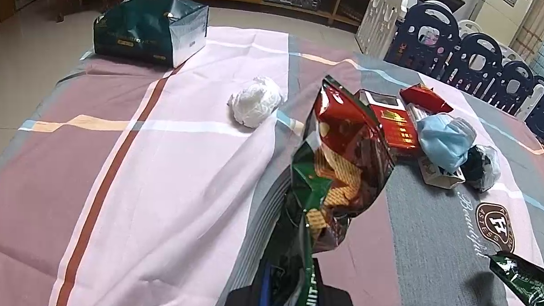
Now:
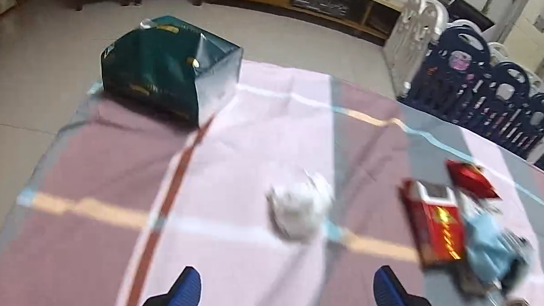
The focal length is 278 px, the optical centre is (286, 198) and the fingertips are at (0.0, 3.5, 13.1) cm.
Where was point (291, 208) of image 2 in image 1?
[244, 99]
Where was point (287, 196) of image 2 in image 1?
[241, 92]
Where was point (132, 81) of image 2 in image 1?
[119, 38]
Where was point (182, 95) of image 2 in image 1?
[160, 40]
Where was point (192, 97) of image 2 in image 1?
[167, 40]
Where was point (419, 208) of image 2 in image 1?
[367, 109]
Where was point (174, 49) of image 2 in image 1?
[153, 9]
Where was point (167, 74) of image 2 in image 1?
[147, 28]
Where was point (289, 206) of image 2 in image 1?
[242, 97]
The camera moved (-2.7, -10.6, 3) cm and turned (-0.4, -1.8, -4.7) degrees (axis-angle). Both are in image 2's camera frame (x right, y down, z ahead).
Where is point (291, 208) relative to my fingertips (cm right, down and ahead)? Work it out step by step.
Match in image 1: (244, 99)
Lens distortion: small
With the camera's turn undone = (244, 99) rotated by (0.4, 1.8, 4.7) degrees = (261, 94)
Disparity in y = 94 - 208 = -114 px
Pixels from centre = 94 - 198 = -104 px
Depth = (focal length * move down - pixels from centre * move ahead) / disparity = (278 * (-10.6) - (-104) * 3) / (-114) = (-2946.8 - (-312)) / (-114) = -2634.8 / (-114) = 23.1 cm
Right of the camera = (x - centre x) * depth / focal length = (291 - 286) * 23.1 / 278 = 0.4 cm
Down from the camera = (y - centre y) * depth / focal length = (208 - 198) * 23.1 / 278 = 0.8 cm
From the fingertips = (right, down, depth) - fingertips = (0.4, 0.8, 23.1) - (0.0, 3.5, 13.1) = (0.4, -2.7, 10.0) cm
Would the fingertips close on that exact spot? no
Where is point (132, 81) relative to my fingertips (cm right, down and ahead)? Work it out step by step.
Match in image 1: (119, 38)
Lens distortion: too large to triangulate
Estimated depth ~ 25.5 cm
Right of the camera ~ -17.2 cm
Down from the camera ~ -13.0 cm
From the fingertips = (right, down, depth) - fingertips = (-17.2, -13.0, 25.5) - (0.0, 3.5, 13.1) = (-17.2, -16.5, 12.4) cm
Would the fingertips close on that exact spot? no
